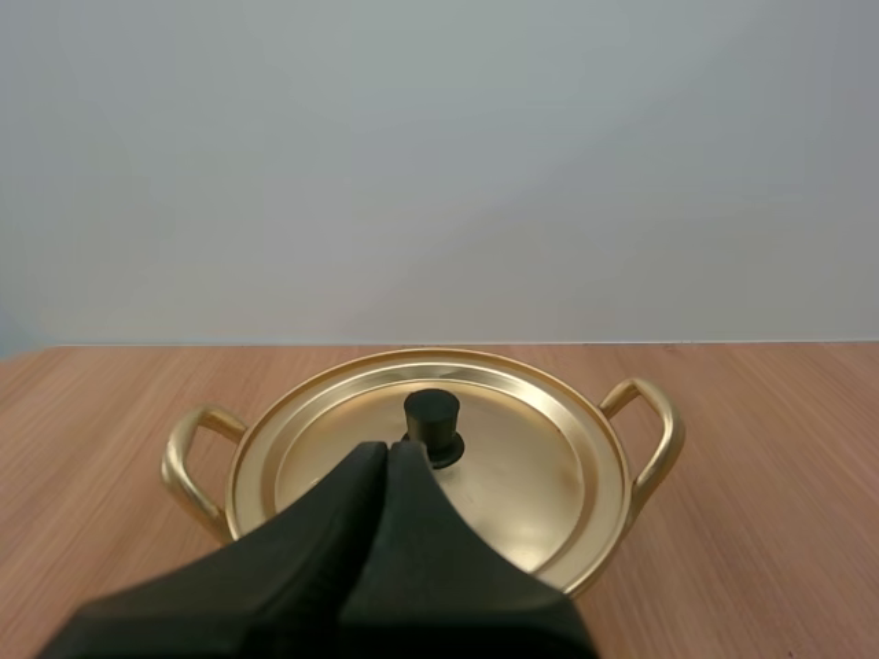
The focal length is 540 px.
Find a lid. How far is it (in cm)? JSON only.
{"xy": [529, 466], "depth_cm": 22.7}
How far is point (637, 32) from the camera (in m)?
0.333
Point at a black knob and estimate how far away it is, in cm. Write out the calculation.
Pixel: (431, 408)
Opposite edges: (428, 388), (436, 468)
Apparent size = √((436 − 428)² + (468 − 388)²) = 80 px
True size ≈ 3.2 cm
Depth = focal length × true size / apparent size = 540 × 3.2 / 80 = 21.6 cm
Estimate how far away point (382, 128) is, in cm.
36.2
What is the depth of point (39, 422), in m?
0.359
